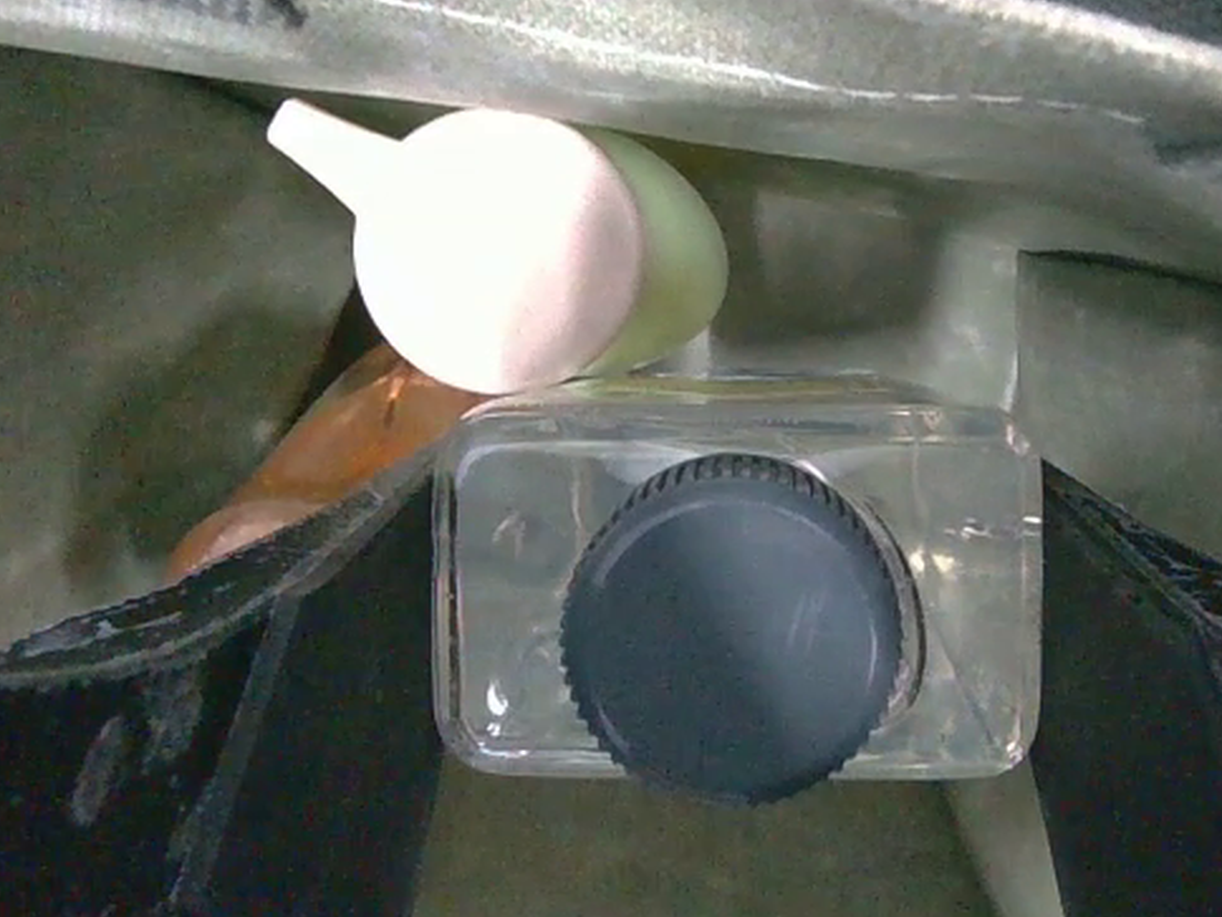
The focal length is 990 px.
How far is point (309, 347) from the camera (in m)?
0.276
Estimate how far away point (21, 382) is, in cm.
17.0
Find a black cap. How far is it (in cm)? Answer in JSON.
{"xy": [733, 632], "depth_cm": 9.4}
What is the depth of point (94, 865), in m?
0.061
